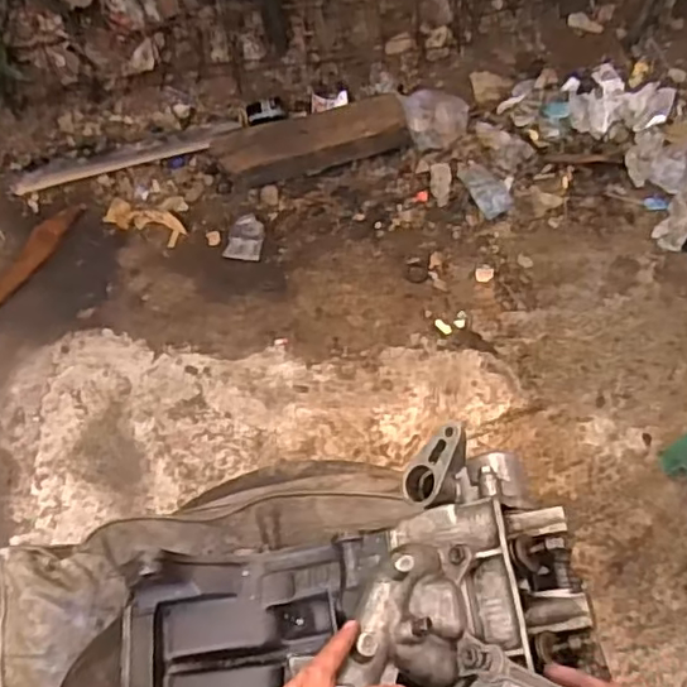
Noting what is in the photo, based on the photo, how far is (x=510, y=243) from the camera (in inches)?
62.34

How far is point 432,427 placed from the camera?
1.43 metres

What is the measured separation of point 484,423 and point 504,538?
3.017ft

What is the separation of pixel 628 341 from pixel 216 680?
1.15 metres

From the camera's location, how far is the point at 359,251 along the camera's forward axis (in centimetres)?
160.7

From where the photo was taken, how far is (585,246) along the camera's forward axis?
1.56 meters

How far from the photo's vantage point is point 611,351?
4.814 ft

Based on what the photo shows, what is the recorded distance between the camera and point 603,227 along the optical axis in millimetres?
1580

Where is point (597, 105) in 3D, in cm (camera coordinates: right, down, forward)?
(57.5, -53.7, 165.6)

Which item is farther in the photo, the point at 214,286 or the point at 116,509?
the point at 214,286

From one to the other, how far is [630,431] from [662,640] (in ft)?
1.27

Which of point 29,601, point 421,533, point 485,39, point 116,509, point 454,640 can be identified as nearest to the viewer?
point 454,640

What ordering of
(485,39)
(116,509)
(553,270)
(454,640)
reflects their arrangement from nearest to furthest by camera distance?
(454,640), (116,509), (553,270), (485,39)

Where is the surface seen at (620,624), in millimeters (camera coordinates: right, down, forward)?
(490, 497, 1264)

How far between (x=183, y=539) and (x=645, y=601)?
891 millimetres

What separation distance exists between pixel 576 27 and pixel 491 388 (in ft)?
2.83

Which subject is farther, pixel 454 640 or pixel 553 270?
pixel 553 270

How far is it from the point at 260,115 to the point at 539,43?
656 millimetres

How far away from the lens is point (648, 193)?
5.265 ft

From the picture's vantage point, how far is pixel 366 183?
1.68 meters

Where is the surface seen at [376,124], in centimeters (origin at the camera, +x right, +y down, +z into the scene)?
(7.5, -48.7, 163.4)

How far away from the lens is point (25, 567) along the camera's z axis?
764 mm

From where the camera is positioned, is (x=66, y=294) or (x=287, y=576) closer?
(x=287, y=576)
